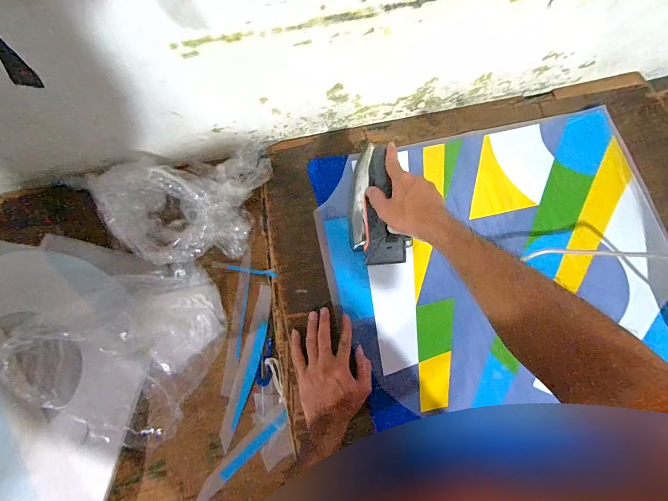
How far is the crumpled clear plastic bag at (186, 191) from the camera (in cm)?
54.4
